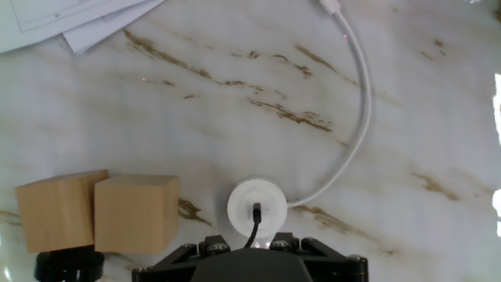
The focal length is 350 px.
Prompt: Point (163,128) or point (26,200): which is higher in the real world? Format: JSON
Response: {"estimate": "point (26,200)"}

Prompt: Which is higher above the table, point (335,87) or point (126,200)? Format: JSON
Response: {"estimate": "point (126,200)"}

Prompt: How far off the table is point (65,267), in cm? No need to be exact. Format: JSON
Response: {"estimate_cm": 5}

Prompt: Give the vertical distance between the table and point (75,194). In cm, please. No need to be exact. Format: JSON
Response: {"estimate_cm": 5}

